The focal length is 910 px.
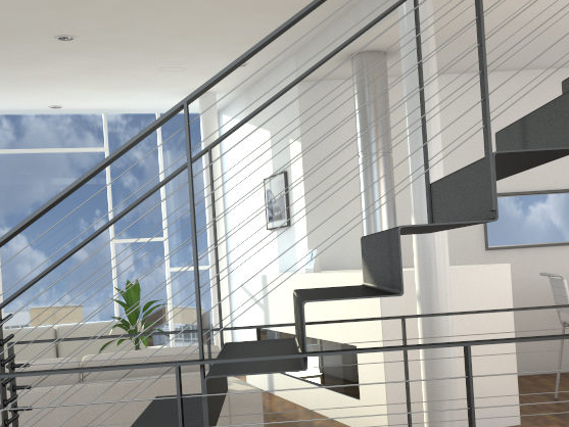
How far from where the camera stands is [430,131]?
381 cm

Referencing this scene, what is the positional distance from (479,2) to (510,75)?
177 inches

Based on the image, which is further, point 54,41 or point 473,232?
point 473,232

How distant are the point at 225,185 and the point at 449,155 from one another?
2.82 meters

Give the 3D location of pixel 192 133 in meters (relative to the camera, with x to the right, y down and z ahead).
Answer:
(-0.88, -0.77, 8.79)

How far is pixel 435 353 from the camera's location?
3757 millimetres

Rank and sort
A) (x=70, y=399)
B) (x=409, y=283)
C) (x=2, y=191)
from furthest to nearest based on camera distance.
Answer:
(x=2, y=191) → (x=409, y=283) → (x=70, y=399)

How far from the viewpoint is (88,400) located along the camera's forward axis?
396cm

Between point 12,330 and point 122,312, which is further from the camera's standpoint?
point 122,312

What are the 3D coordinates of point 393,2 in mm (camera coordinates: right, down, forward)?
(583, -1120, 4855)

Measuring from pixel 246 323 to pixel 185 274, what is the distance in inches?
73.4

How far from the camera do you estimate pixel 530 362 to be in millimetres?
6428

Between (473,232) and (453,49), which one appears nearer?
(453,49)

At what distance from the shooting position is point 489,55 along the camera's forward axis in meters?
5.99

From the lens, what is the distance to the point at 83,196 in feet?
27.7

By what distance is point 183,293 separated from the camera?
865 cm

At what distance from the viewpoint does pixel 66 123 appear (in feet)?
27.7

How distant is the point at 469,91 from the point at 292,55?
4.26ft

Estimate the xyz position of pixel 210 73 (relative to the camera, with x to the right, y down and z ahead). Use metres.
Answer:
(-0.56, -1.07, 7.01)

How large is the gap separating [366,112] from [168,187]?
346cm

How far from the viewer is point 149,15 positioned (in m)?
5.36

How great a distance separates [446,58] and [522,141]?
332 cm

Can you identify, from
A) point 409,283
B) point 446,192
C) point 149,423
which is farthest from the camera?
point 409,283
